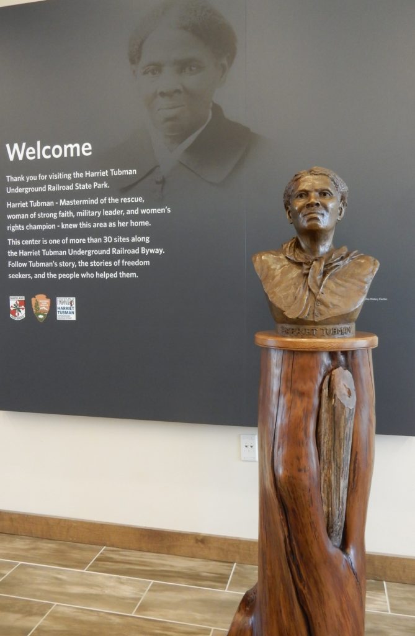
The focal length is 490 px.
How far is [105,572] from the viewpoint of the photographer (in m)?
2.27

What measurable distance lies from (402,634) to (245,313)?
1.40 metres

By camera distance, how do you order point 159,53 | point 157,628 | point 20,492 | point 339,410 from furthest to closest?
point 20,492, point 159,53, point 157,628, point 339,410

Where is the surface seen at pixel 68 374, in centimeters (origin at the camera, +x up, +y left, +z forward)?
(-28, 70, 247)

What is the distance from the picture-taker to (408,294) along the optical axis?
206cm

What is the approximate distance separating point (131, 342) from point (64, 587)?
1.13 m

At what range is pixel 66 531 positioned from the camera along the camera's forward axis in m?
2.56

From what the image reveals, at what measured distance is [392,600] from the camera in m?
2.07

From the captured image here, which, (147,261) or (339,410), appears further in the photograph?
(147,261)

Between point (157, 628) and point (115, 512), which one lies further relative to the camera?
point (115, 512)

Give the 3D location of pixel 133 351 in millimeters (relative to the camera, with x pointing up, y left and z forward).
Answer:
(-162, 363, 2379)

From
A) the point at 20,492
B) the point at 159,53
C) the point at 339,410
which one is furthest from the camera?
the point at 20,492

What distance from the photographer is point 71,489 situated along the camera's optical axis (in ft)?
8.48

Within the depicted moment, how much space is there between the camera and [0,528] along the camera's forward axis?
2.67 meters

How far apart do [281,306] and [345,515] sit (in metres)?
0.65

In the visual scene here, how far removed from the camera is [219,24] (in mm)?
2150

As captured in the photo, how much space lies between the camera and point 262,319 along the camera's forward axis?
2217 millimetres

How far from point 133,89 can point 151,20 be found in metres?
0.31

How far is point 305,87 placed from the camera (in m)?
2.10

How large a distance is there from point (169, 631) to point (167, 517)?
61 cm

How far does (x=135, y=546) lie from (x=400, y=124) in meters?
2.33

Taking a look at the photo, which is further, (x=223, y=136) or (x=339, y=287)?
(x=223, y=136)

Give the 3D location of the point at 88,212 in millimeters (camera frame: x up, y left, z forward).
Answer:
(517, 583, 2387)
